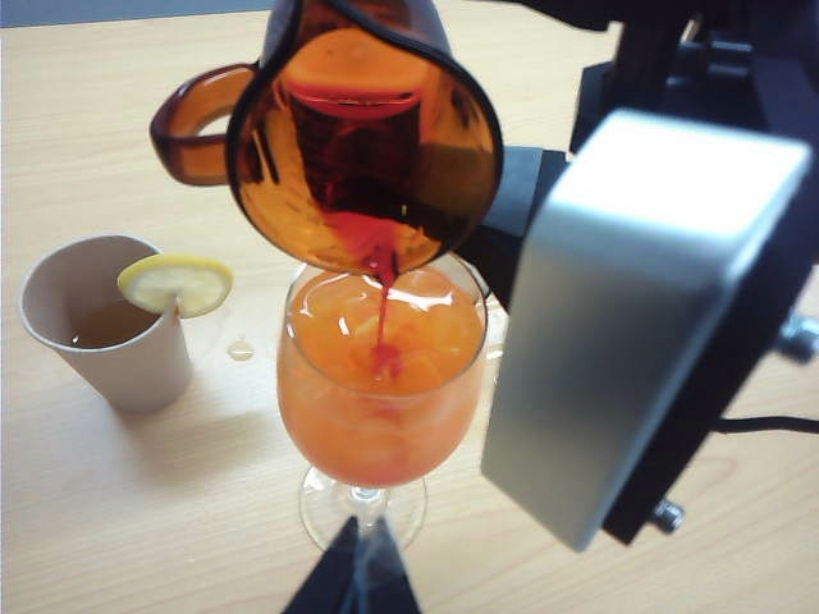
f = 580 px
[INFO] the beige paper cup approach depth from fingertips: 23.8 centimetres.
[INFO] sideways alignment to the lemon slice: 11.6 centimetres to the left.
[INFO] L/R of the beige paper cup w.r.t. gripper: Left.
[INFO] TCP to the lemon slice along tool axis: 19.8 centimetres.
